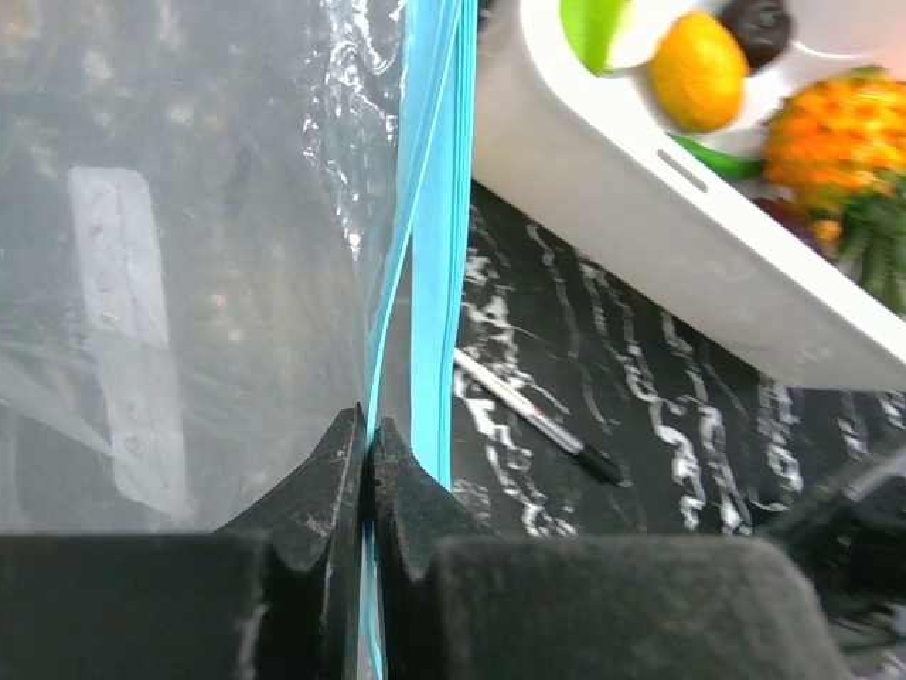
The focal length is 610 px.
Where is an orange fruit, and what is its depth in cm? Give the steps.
Position in the image: (698, 68)
Edges: (663, 39), (738, 114)
Size in the image = sqrt((738 - 663)^2 + (114 - 39)^2) = 106 px
Physical size: about 8.2 cm
Depth = focal length * physical size / size in the image = 610 * 8.2 / 106 = 47.2 cm
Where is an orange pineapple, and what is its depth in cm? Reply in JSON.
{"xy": [848, 142], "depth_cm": 42.4}
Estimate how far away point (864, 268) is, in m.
0.436
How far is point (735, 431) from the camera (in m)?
0.485
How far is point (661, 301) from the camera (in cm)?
44.7
